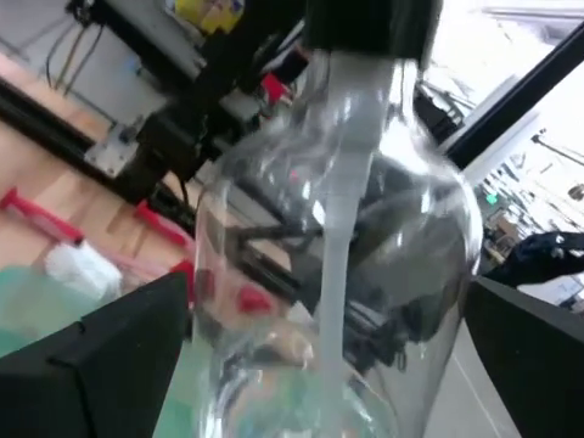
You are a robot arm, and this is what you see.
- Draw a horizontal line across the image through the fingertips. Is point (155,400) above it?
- no
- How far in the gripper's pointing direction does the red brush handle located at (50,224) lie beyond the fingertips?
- about 31.9 cm
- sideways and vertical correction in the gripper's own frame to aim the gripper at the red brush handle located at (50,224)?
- 28.9 cm left; 9.7 cm down
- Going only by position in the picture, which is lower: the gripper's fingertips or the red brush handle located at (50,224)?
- the gripper's fingertips
